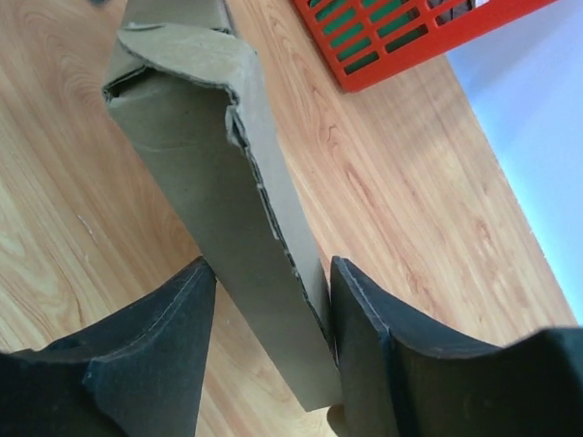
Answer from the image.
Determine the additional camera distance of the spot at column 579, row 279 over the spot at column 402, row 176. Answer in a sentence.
The camera's distance to the spot at column 579, row 279 is greater than its distance to the spot at column 402, row 176 by 23.1 centimetres.
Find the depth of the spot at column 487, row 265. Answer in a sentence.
The camera sees the spot at column 487, row 265 at a depth of 55.3 centimetres.
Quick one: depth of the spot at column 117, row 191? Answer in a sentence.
The estimated depth of the spot at column 117, row 191 from the camera is 25.1 centimetres.
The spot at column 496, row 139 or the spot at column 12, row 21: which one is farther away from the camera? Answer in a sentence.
Between the spot at column 12, row 21 and the spot at column 496, row 139, the one that lies farther from the camera is the spot at column 496, row 139.
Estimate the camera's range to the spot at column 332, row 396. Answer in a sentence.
The camera sees the spot at column 332, row 396 at a depth of 16.1 centimetres.
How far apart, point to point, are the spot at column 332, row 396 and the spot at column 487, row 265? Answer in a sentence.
The segment joining the spot at column 332, row 396 and the spot at column 487, row 265 has a length of 46.1 centimetres.
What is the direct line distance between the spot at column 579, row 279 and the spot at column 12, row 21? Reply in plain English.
Straight-line distance, the spot at column 579, row 279 to the spot at column 12, row 21: 82.2 centimetres.
